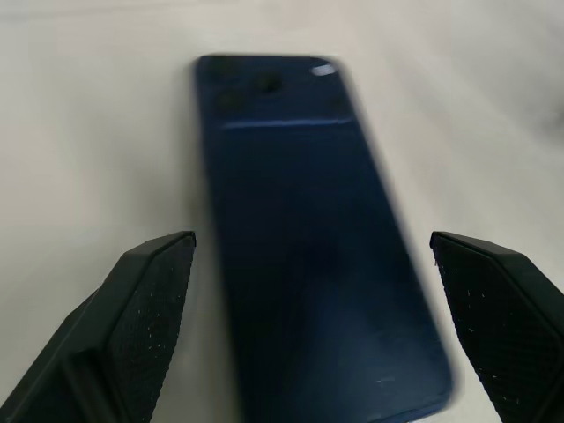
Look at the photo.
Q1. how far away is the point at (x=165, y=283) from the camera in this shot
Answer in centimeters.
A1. 7.8 centimeters

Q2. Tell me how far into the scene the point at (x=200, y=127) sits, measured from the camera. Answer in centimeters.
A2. 13.9 centimeters

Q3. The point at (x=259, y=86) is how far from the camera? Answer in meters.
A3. 0.152 meters

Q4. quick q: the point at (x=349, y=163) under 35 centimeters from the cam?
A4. yes

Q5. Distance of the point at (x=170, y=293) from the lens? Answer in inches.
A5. 3.2 inches

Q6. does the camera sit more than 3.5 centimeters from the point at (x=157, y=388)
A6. yes

